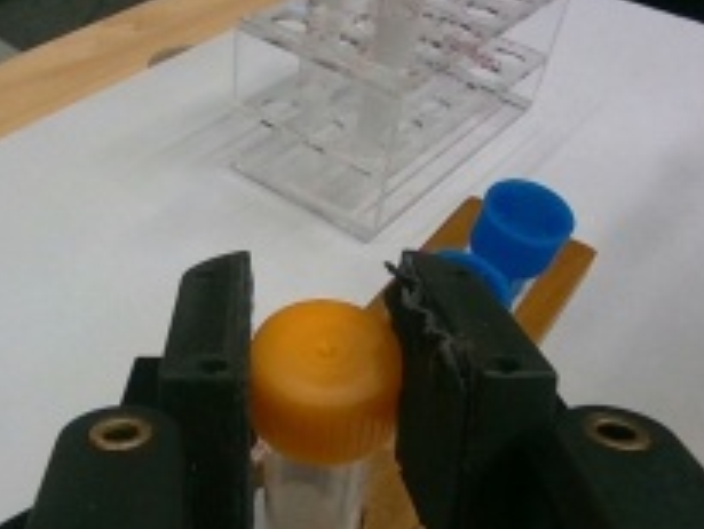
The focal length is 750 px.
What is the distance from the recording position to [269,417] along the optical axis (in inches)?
3.33

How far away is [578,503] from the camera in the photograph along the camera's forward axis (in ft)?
0.21

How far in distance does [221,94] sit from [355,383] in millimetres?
335

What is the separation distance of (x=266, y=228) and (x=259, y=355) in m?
0.23

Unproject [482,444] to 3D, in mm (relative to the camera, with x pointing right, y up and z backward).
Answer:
(12, -18, -75)

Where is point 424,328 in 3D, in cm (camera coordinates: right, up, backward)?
(0.8, -0.7, -8.5)

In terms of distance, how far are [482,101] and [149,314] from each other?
23.1 cm

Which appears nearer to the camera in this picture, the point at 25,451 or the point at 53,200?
the point at 25,451

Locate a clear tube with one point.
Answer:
(321, 396)

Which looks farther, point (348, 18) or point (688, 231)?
point (688, 231)

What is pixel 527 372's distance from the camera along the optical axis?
7.3 centimetres

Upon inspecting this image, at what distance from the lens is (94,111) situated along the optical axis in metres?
0.37

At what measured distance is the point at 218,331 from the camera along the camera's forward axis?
0.263ft

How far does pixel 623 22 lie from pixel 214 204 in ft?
1.09

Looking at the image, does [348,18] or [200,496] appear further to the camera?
[348,18]

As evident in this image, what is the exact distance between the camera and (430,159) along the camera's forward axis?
1.211ft

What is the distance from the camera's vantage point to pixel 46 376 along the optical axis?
24.4 cm

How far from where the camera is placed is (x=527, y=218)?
0.456 ft
